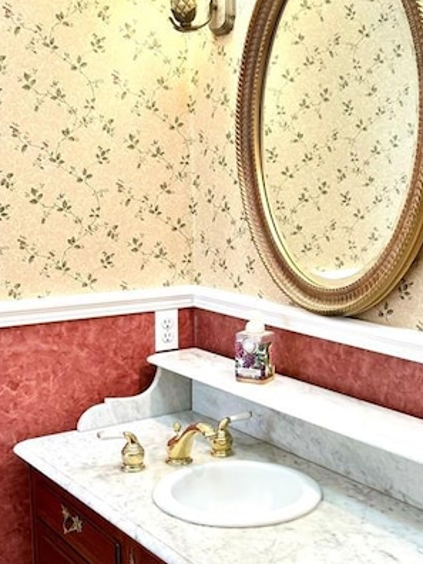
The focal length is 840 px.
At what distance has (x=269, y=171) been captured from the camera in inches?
80.4

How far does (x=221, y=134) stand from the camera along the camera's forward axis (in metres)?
2.23

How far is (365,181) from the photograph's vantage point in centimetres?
175

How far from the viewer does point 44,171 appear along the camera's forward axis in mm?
2111

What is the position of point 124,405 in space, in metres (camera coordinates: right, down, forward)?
(-0.23, 0.33, 2.19)

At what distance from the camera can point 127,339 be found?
2.27m

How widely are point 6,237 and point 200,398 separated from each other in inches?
26.0

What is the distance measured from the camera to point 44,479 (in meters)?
1.99

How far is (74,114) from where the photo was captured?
7.04 ft

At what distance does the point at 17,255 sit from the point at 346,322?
2.74ft

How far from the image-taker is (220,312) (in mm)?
2262

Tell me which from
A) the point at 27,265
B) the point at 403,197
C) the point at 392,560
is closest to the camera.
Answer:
the point at 392,560

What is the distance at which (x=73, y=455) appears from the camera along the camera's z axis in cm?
195

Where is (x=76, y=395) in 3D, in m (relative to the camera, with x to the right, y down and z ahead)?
(-0.36, 0.30, 2.20)

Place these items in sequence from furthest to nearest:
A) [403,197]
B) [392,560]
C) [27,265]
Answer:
[27,265] > [403,197] > [392,560]

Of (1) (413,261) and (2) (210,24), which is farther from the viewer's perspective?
(2) (210,24)

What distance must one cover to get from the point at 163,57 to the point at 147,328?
723 mm

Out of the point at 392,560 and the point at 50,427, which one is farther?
the point at 50,427

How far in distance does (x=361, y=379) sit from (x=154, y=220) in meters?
0.79

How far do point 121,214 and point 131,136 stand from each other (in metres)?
0.21

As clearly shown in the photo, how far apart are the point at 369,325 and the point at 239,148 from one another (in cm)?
60

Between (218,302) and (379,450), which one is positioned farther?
(218,302)

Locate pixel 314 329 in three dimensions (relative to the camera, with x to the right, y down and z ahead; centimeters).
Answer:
(24, 11, 191)
